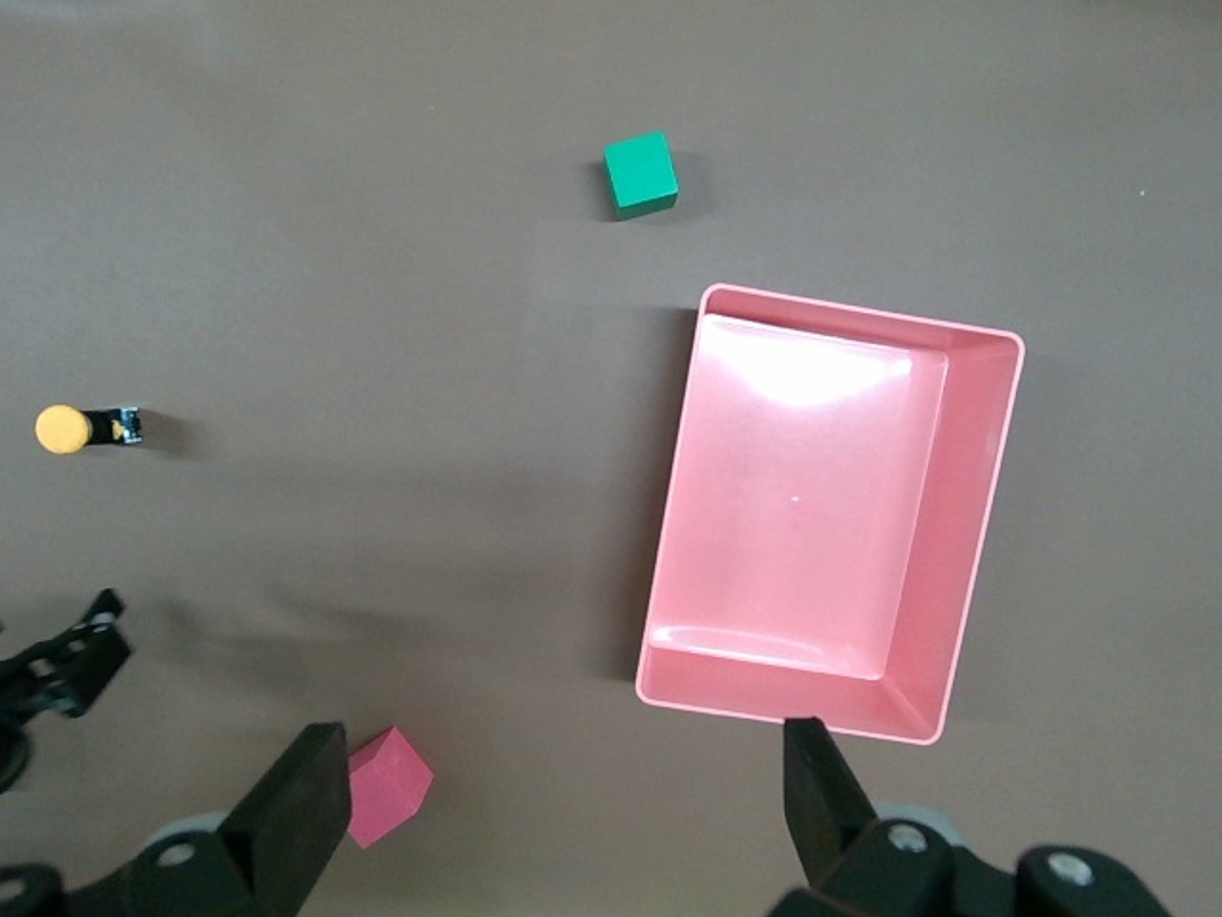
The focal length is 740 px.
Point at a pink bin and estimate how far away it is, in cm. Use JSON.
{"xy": [965, 554], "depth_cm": 57.1}
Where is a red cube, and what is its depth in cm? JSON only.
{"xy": [386, 784], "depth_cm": 60.6}
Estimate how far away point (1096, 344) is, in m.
0.628
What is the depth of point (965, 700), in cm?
66.6
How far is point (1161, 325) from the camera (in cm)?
62.6
